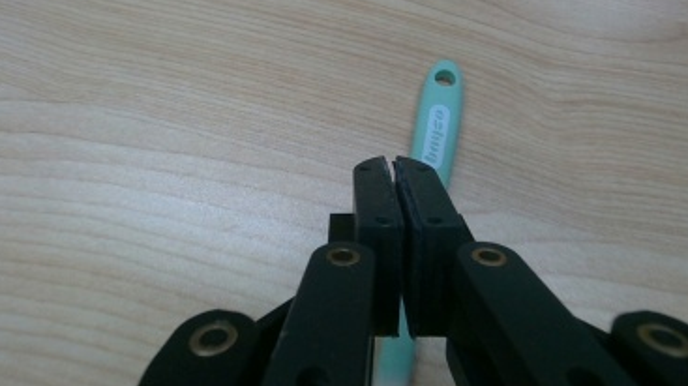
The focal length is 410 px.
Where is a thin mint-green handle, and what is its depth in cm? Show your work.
Position in the image: (433, 141)
Edges: (416, 118), (459, 125)
Size in the image = sqrt((459 - 416)^2 + (125 - 118)^2) = 44 px
Physical size: about 1.5 cm
Depth = focal length * physical size / size in the image = 410 * 1.5 / 44 = 14.0 cm
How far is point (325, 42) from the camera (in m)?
0.163
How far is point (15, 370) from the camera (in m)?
0.123
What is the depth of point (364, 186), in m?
0.090
